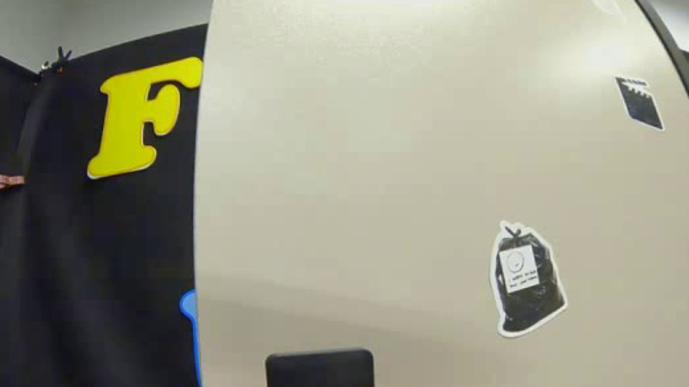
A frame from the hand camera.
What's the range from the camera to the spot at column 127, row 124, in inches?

Around 36.8 in

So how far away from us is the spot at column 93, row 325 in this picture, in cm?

Around 69.7 cm

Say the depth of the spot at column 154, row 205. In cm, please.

Around 83.5 cm

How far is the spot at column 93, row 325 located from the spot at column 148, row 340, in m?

Around 0.119 m

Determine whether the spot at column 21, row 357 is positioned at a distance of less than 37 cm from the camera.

No

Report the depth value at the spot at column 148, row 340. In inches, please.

Around 28.5 in

